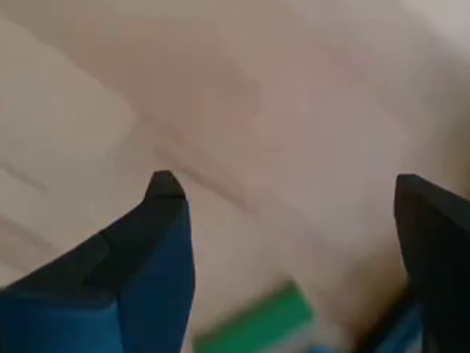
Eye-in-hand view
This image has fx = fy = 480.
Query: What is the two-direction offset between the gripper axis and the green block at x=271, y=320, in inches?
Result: The gripper should go 0.1 in left and 6.7 in down.
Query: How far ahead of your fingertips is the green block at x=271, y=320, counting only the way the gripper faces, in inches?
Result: I'd say 5.6 in.
